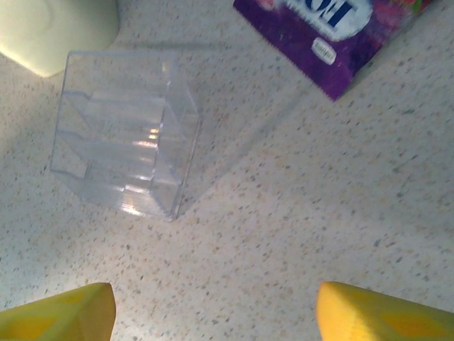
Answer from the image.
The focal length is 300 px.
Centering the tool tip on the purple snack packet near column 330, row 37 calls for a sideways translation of 86 mm to the right.
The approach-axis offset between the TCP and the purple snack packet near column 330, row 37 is 176 mm.
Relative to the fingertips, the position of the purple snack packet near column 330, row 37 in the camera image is higher.
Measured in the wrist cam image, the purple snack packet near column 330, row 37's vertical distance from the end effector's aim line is 74 mm up.
